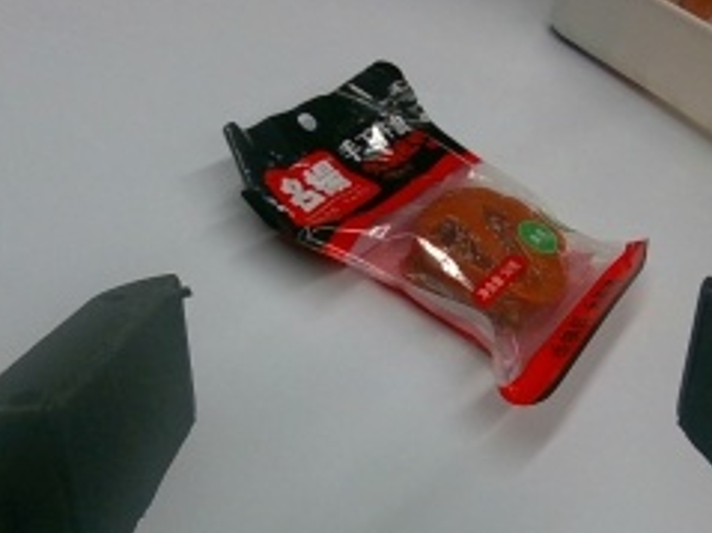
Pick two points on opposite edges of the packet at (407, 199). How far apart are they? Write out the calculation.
Physical size ≈ 14.9 cm
Opposite edges: (288, 113), (592, 333)
Size in pixels = sqrt((592 - 288)^2 + (333 - 113)^2) = 375 px
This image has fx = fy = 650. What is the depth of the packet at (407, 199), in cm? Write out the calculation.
Depth = focal length * physical size / size in pixels = 650 * 14.9 / 375 = 25.8 cm
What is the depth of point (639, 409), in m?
0.232
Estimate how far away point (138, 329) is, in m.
0.082
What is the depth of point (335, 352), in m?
0.217
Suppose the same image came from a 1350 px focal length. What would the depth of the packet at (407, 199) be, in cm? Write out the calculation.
Depth = focal length * physical size / size in pixels = 1350 * 14.9 / 375 = 53.6 cm
